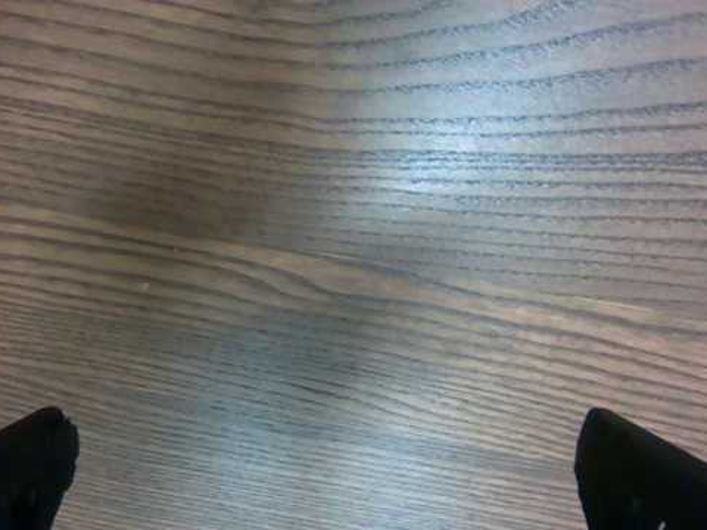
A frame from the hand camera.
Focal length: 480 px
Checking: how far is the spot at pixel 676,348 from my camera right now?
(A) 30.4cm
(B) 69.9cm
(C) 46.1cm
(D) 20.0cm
(D)
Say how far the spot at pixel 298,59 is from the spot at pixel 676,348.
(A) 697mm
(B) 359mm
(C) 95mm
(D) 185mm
(D)
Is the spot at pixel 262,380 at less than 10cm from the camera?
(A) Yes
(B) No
(B)
